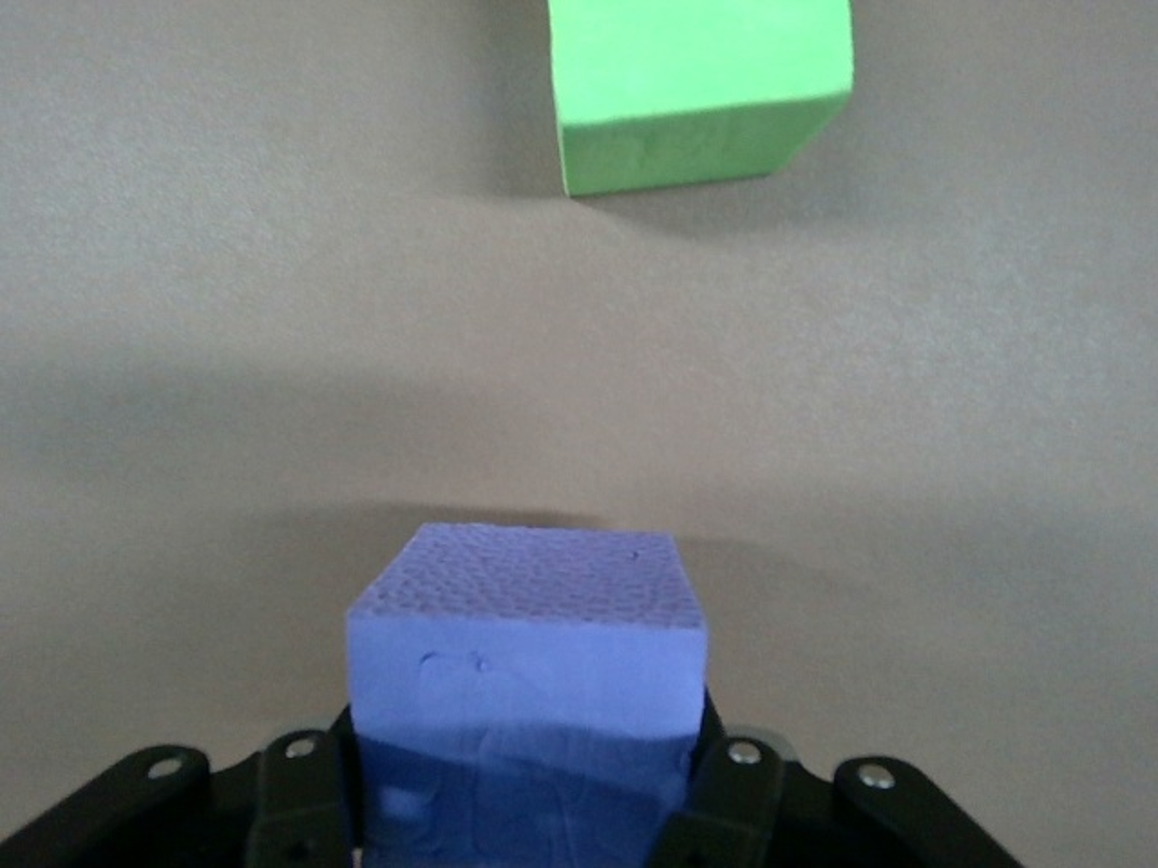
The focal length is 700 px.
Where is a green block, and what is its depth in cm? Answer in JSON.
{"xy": [677, 91], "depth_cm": 13.3}
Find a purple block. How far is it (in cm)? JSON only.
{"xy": [529, 660], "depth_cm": 11.0}
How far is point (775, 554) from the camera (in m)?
0.204
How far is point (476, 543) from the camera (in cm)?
14.9
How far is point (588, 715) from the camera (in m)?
0.112
